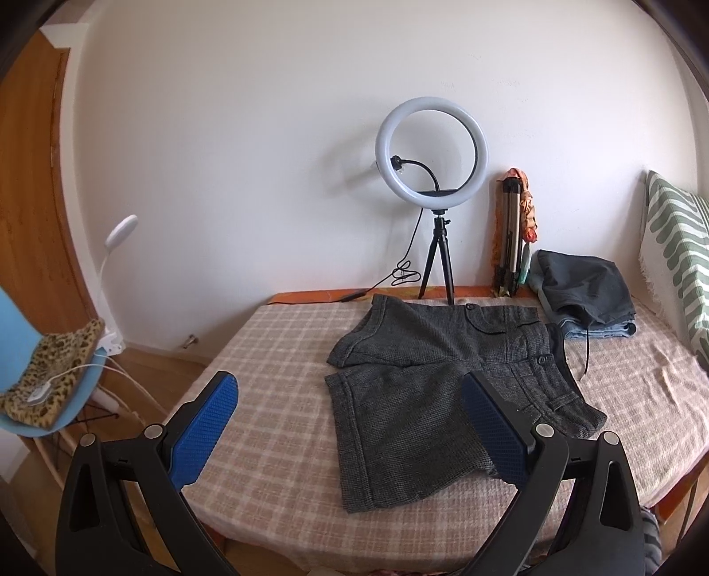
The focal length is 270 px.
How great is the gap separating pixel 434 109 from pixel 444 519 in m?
0.641

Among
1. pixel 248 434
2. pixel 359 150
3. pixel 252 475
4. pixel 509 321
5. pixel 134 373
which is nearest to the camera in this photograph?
pixel 252 475

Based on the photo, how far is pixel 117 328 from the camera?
116.3 centimetres

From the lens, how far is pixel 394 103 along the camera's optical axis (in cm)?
51.1

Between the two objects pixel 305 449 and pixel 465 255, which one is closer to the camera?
pixel 305 449

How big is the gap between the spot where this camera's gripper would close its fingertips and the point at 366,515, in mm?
214

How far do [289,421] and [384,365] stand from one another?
0.169 meters

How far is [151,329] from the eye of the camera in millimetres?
1061

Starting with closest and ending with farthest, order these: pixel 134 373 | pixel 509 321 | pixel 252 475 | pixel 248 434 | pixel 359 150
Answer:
pixel 252 475 < pixel 248 434 < pixel 509 321 < pixel 359 150 < pixel 134 373

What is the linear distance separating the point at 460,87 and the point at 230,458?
2.719ft

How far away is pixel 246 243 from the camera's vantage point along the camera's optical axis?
75.1cm

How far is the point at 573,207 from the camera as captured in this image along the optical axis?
515mm

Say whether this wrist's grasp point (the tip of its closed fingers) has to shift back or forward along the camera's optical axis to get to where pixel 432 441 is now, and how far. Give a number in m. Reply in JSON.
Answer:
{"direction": "forward", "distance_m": 0.142}

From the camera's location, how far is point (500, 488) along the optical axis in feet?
0.685

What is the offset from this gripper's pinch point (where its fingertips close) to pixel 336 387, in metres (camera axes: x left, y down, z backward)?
(0.019, 0.103, -0.257)

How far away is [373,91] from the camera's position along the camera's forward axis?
1.659ft

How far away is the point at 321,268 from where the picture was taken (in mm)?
740

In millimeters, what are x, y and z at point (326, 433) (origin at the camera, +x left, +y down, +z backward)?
(31, 183, -325)

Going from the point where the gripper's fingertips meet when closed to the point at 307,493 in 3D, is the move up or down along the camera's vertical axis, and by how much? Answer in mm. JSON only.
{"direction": "down", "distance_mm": 190}

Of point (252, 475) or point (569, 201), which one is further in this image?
point (569, 201)

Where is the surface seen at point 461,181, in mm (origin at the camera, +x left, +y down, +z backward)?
(-261, -264, -562)

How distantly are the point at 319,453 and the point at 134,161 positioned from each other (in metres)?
1.109

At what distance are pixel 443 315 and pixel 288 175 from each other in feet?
1.653

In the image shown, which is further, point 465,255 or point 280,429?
point 465,255

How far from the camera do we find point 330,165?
0.611m

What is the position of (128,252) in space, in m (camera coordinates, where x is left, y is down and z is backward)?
(0.955, -0.180, -0.878)

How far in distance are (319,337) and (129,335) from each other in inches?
52.91
